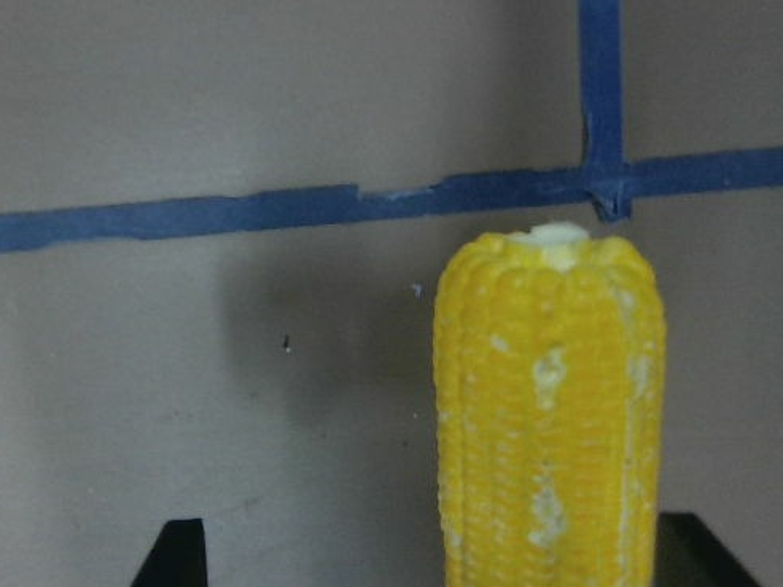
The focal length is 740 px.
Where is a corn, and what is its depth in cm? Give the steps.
Position in the image: (553, 428)
Edge pixels: (438, 436), (661, 436)
Size in the image = 661 - 438 = 223 px
Physical size ~ 4.2 cm
Depth = focal length * physical size / size in the image = 740 * 4.2 / 223 = 13.9 cm
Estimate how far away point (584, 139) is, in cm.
16.8
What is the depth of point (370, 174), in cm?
17.0
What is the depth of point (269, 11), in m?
0.160
